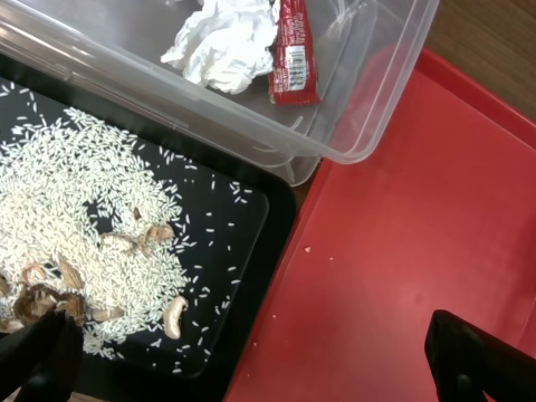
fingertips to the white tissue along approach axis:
21.1 cm.
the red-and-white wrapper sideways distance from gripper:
Right 3.1 cm.
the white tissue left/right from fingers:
Left 2.4 cm.
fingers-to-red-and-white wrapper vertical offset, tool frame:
Up 3.6 cm.
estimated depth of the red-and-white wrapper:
28.0 cm.
